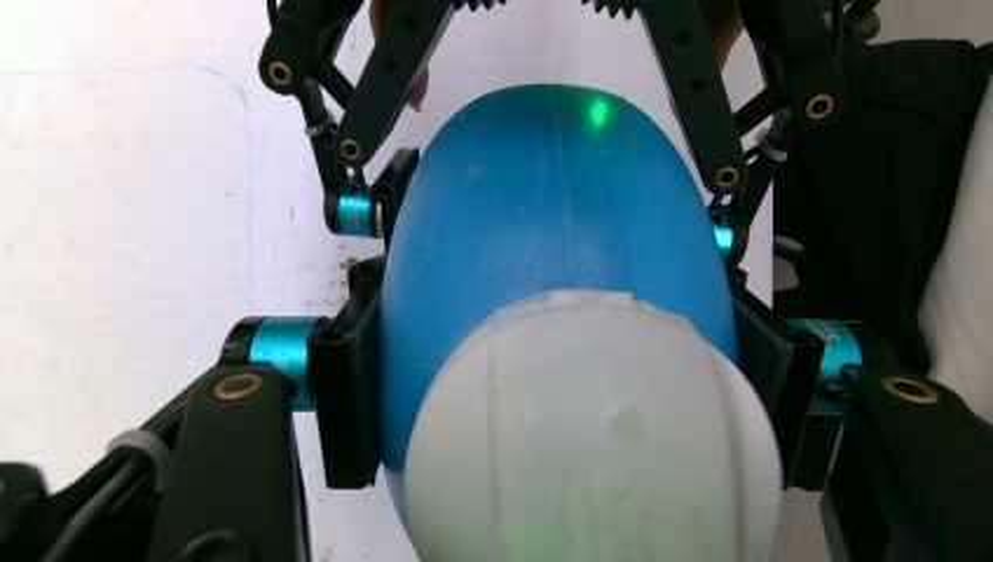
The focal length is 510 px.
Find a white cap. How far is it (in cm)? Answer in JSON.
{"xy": [593, 455], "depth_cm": 5.3}
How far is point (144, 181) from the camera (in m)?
0.298
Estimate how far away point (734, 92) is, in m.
0.281
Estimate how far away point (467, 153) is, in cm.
8.7
